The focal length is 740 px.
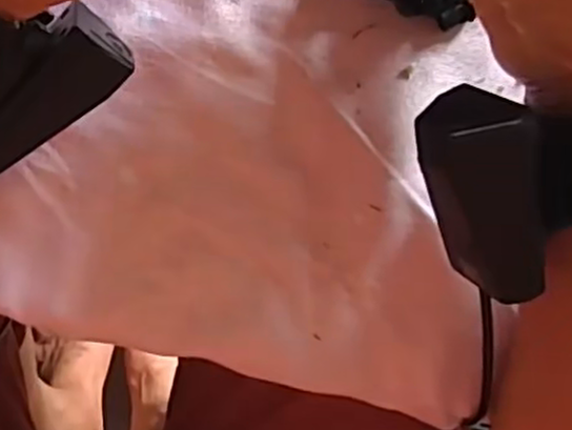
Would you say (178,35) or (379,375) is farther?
(379,375)

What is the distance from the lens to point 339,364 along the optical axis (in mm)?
311

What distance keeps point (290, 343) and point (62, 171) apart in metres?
0.112

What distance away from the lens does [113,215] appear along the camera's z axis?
0.921 ft

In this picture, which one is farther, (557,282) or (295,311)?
(295,311)

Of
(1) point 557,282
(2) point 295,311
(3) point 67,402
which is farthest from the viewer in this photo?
(3) point 67,402

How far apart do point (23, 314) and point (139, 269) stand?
4.8cm

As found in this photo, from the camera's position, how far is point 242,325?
0.297 meters

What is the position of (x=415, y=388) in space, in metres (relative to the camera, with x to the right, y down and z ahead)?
(0.050, 0.068, 0.312)

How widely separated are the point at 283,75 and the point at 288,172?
3.8 centimetres

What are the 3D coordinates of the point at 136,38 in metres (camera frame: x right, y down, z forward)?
(-0.056, -0.066, 0.270)

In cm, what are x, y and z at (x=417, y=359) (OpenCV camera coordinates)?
(5.1, 5.5, 30.8)

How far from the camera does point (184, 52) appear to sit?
275 mm

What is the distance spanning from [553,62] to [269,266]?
0.126 meters

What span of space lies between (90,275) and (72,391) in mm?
408

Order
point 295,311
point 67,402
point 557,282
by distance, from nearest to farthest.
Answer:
1. point 557,282
2. point 295,311
3. point 67,402

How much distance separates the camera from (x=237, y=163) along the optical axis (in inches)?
11.33

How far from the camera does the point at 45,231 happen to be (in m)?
0.278

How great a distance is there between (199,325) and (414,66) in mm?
131

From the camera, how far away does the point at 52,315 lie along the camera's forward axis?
285 mm

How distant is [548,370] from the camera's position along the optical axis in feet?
0.931

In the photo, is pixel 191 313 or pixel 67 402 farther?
pixel 67 402

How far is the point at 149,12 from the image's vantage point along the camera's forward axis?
270 millimetres
